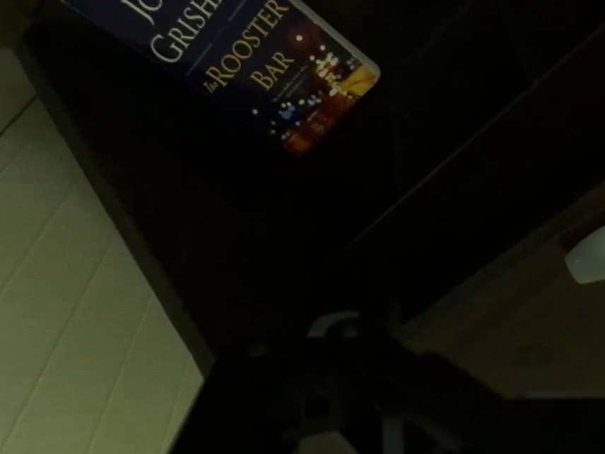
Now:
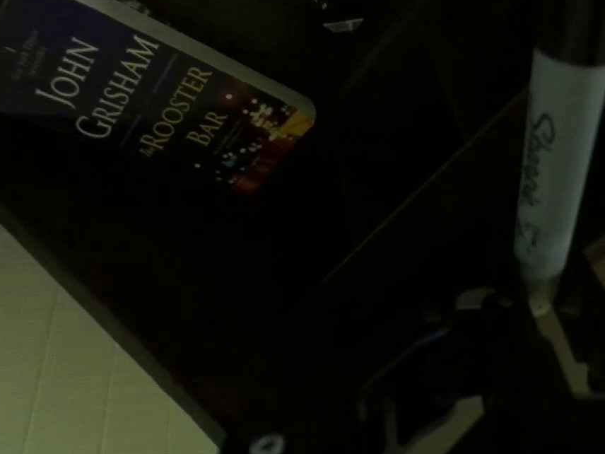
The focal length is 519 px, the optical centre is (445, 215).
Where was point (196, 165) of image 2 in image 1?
[254, 111]
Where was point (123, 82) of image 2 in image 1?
[203, 4]
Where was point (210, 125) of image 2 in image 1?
[275, 67]
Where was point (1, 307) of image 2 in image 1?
[38, 271]
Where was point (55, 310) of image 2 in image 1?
[87, 286]
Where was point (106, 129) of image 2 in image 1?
[177, 53]
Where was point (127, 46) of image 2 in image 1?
out of view
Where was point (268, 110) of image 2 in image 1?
[334, 61]
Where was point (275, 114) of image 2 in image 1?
[340, 66]
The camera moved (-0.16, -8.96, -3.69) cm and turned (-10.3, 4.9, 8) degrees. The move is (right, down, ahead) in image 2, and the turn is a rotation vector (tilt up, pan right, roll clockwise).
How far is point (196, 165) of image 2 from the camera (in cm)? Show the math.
Same point in image 1: (254, 111)
Lens distortion: small
With the camera's turn undone = (254, 111) rotated by (10.3, -4.9, -8) degrees = (170, 37)
Parallax in y = 37 − 165 = -128 px
Pixels from centre = 37 − 215 = -178 px
Depth = (focal length × move down − pixels from centre × move ahead) ÷ parallax = (519 × (-8.96) − (-178) × (-3.69)) ÷ (-128) = (-4650.24 − 656.82) ÷ (-128) = -5307.06 ÷ (-128) = 41.5 cm
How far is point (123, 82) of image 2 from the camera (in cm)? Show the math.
Same point in image 1: (203, 4)
Lens distortion: small
With the camera's turn undone = (203, 4) rotated by (10.3, -4.9, -8) degrees = (82, -83)
Parallax in y = -83 − 82 = -165 px
Pixels from centre = -83 − 215 = -298 px
Depth = (focal length × move down − pixels from centre × move ahead) ÷ parallax = (519 × (-8.96) − (-298) × (-3.69)) ÷ (-165) = (-4650.24 − 1099.62) ÷ (-165) = -5749.86 ÷ (-165) = 34.8 cm
